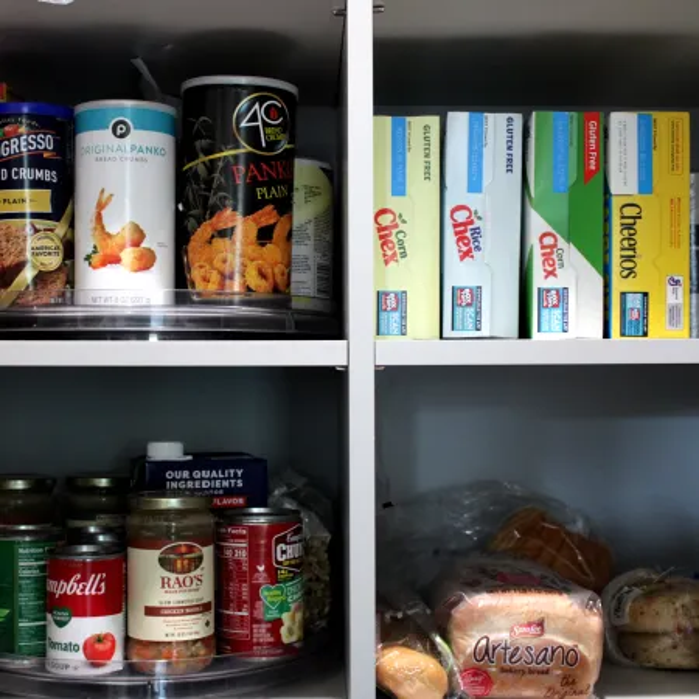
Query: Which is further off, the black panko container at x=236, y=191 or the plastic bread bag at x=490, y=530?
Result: The plastic bread bag.
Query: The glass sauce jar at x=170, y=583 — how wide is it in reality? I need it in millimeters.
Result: About 67 mm.
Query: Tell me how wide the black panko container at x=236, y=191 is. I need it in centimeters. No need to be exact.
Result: About 9 cm.
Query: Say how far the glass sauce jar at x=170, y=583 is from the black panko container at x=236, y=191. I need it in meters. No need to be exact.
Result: About 0.31 m.
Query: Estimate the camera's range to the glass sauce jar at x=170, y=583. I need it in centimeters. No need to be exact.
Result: About 128 cm.
